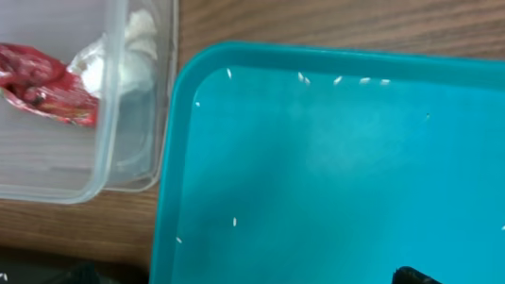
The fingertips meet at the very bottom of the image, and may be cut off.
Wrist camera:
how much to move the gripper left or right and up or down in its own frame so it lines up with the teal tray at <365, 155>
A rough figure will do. right 9 centimetres, then down 2 centimetres
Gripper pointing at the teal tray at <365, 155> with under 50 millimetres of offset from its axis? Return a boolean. false
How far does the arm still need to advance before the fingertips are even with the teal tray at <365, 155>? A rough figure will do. 15 centimetres
